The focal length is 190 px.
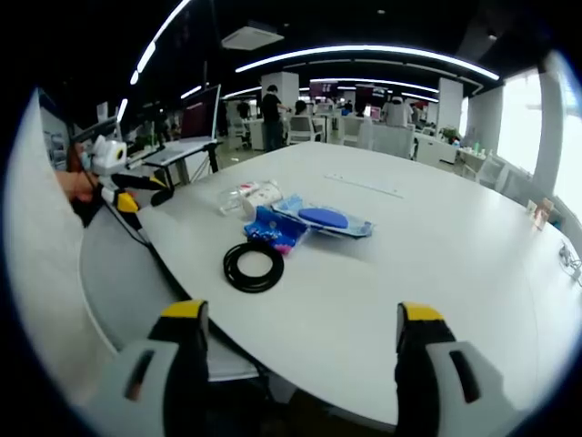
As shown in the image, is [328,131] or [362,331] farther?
[328,131]

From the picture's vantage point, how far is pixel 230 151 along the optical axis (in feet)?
14.737

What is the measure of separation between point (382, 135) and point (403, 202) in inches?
39.99

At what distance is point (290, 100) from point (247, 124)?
5.916 feet

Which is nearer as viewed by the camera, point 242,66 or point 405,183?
point 405,183

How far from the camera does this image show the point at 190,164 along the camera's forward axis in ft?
6.016

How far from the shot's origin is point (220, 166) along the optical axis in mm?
3459

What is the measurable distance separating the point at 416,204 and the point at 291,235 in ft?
1.336

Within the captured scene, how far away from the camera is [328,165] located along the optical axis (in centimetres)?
80.2

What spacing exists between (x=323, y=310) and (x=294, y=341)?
63 mm

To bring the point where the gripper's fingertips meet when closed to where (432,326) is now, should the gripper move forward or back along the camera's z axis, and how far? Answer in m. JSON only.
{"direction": "back", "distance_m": 0.064}

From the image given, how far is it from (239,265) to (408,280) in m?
0.301

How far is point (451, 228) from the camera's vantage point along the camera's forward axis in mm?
397

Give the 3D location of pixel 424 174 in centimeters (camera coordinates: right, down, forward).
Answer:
(59.8, -22.4, 75.2)

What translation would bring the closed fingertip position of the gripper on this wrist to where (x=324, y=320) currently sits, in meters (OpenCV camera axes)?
(0.023, 0.082, 0.108)

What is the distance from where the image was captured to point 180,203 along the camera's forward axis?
1.785 feet

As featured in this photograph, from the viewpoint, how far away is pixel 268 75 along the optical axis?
4.713m

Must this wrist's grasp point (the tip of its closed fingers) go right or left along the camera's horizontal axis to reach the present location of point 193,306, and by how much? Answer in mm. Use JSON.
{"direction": "left", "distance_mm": 71}

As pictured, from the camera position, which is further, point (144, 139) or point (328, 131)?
point (328, 131)

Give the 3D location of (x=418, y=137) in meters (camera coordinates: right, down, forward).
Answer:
(1.862, -1.295, 2.343)

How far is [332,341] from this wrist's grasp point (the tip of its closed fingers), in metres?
0.132

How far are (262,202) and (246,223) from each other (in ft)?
0.205

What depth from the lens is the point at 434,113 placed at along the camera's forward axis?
151.74 inches

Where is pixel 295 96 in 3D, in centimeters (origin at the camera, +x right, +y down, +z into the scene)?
(-12.5, -392.0, 512.1)

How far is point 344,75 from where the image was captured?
451.8cm

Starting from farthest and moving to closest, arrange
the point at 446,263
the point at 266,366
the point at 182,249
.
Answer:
the point at 182,249 → the point at 446,263 → the point at 266,366

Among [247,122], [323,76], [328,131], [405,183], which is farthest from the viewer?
[323,76]
